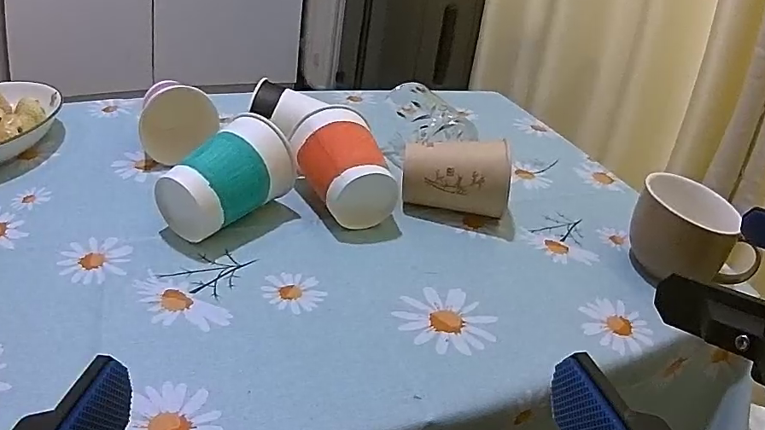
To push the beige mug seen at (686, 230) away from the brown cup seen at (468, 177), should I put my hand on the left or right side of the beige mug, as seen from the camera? left
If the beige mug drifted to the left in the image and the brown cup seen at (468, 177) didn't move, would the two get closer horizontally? yes
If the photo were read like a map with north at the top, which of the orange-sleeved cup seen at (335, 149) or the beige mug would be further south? the beige mug
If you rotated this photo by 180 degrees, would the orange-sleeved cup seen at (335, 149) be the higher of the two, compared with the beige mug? no
